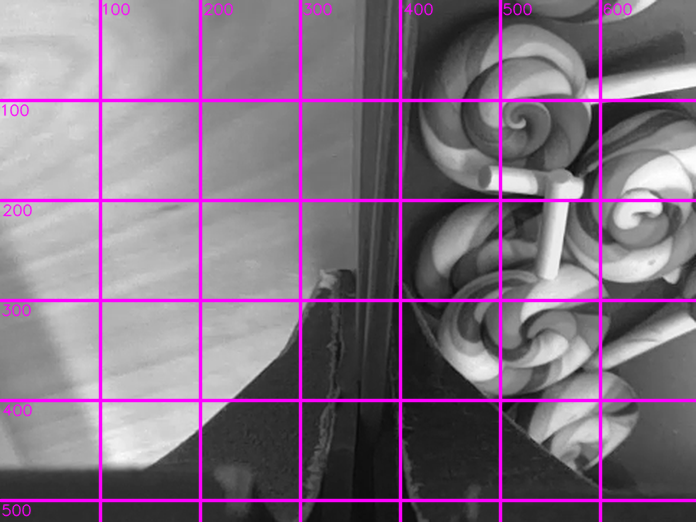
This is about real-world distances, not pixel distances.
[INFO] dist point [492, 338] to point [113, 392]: 115 millimetres.
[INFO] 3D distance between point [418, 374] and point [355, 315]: 22 millimetres.
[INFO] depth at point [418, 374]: 102 millimetres.
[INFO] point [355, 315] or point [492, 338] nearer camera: Point [355, 315].
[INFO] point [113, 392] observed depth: 233 millimetres.
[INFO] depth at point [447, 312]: 152 millimetres.
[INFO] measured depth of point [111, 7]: 198 millimetres.
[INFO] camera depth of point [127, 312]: 225 millimetres.
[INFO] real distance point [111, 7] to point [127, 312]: 72 millimetres.
